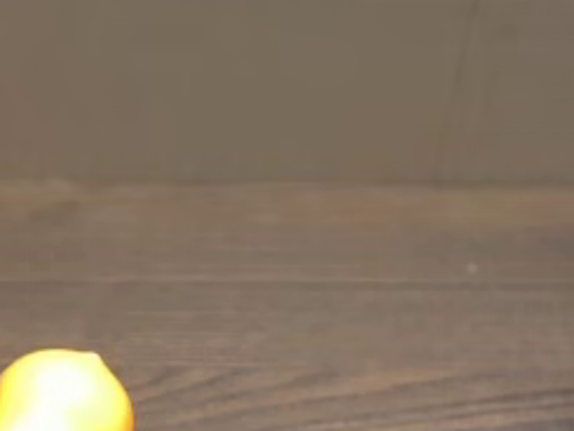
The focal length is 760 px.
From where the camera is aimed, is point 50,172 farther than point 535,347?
Yes

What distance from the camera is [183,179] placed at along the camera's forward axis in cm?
61.1

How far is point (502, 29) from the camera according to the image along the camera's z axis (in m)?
0.60

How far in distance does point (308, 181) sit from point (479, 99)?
0.14 m

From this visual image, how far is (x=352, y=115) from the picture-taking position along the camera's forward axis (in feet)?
2.00

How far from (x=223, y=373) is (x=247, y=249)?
14.0 centimetres

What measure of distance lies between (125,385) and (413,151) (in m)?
0.34

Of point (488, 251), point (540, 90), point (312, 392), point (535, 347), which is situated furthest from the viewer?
point (540, 90)

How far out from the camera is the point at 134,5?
544 mm

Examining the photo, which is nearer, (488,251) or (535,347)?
(535,347)

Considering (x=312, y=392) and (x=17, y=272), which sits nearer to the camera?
(x=312, y=392)

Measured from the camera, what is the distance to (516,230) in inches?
22.93

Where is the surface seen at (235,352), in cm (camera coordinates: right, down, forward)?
(-2.8, 7.4, 40.9)

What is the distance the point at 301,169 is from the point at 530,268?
7.34 inches

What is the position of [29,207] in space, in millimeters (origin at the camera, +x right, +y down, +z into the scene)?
(-190, -7, 543)

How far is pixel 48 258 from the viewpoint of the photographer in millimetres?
478

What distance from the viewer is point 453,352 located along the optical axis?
0.43 m

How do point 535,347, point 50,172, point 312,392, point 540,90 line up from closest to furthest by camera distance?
point 312,392 < point 535,347 < point 50,172 < point 540,90

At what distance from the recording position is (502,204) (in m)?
0.62

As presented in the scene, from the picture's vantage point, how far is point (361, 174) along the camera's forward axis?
636 millimetres

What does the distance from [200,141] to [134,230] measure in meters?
0.11

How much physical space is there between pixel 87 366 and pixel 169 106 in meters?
0.33

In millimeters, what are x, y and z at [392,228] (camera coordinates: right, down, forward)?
(71, 10, 565)
